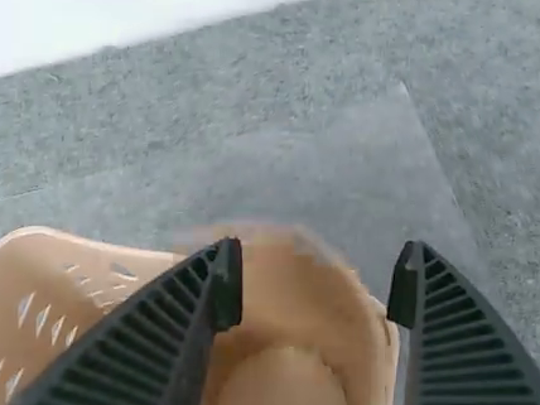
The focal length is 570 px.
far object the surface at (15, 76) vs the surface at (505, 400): The surface at (15, 76).
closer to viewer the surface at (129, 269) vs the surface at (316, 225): The surface at (129, 269).
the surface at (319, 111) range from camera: 42.3 cm.
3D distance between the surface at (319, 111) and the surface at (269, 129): 4.1 cm.
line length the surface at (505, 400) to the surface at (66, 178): 37.8 cm.
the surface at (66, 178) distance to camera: 41.4 cm.
